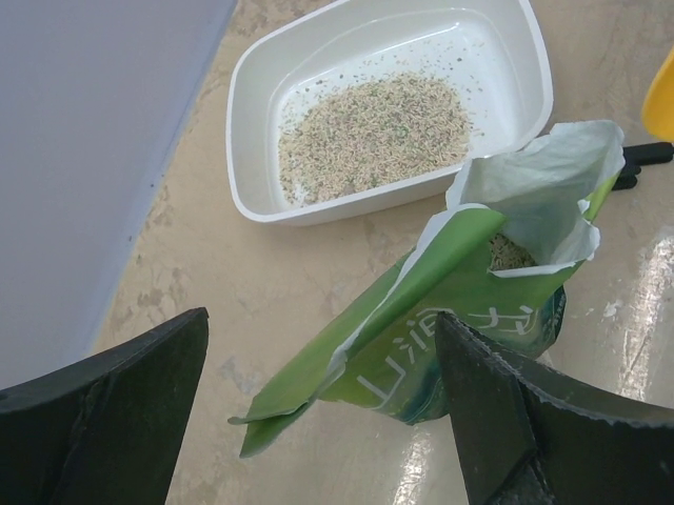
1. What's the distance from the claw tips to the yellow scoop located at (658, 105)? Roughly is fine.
Approx. 15 centimeters
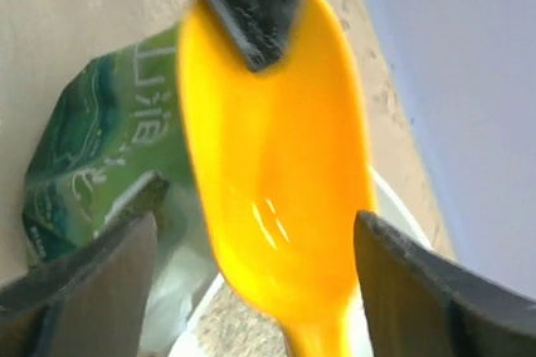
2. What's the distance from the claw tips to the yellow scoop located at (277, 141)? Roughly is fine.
Approx. 4 centimeters
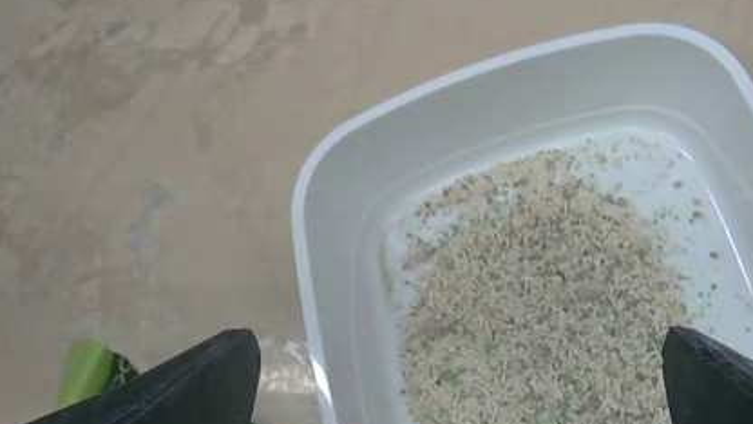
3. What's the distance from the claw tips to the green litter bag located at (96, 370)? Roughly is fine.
Approx. 22 centimeters
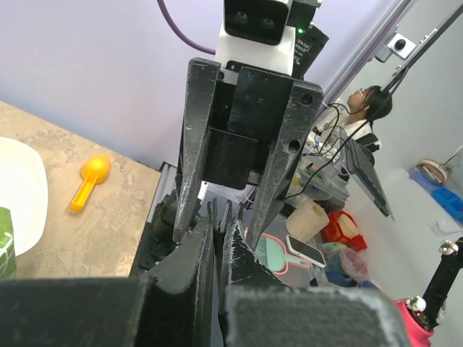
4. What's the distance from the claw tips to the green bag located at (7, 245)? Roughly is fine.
Approx. 28 centimeters
